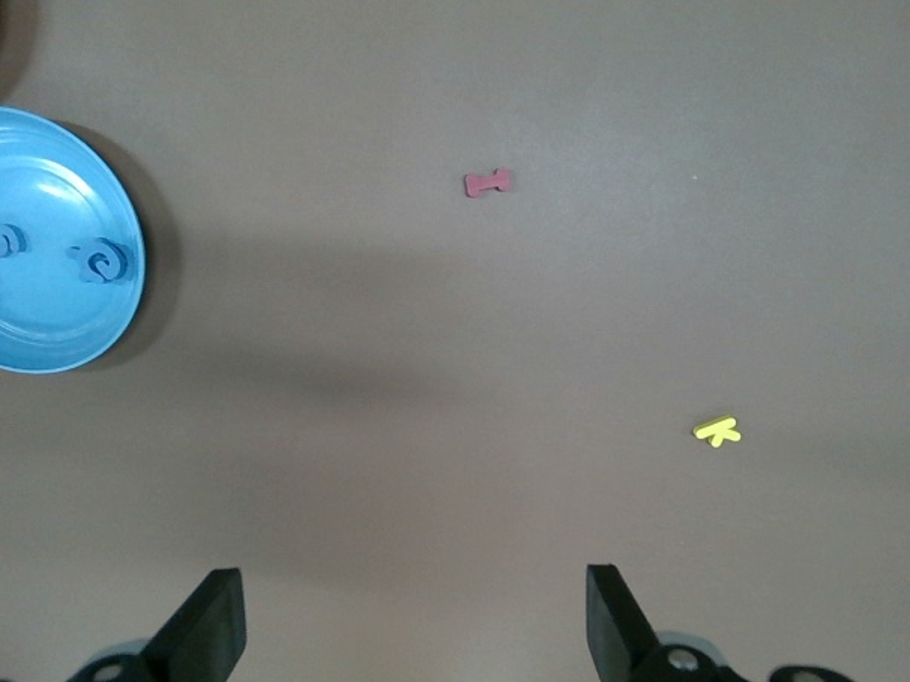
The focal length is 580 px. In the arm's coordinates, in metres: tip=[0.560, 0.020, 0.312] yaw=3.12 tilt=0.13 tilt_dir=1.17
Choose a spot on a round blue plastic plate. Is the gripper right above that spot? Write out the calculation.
Round blue plastic plate: at (56, 233)
Going straight down, the gripper lands at: (456, 345)
Error right in the picture ≈ -0.311 m
Error up in the picture ≈ 0.092 m
Picture right, in the arm's axes = (cos(yaw), sin(yaw)) = (cos(3.12), sin(3.12)) = (-1.000, 0.022)
Picture up, in the arm's axes = (-sin(yaw), cos(yaw)) = (-0.022, -1.000)
Move = error right × picture right + error up × picture up = -0.311 × (-1.000, 0.022) + 0.092 × (-0.022, -1.000) = (0.309, -0.099) m
Goal = tip + move = (0.560, 0.020) + (0.309, -0.099) = (0.869, -0.079) m
Length of the move = √(0.309² + (-0.099)²) = 0.324 m
Lined up (within 0.02 m)? 0.324 ≥ 0.02, so no
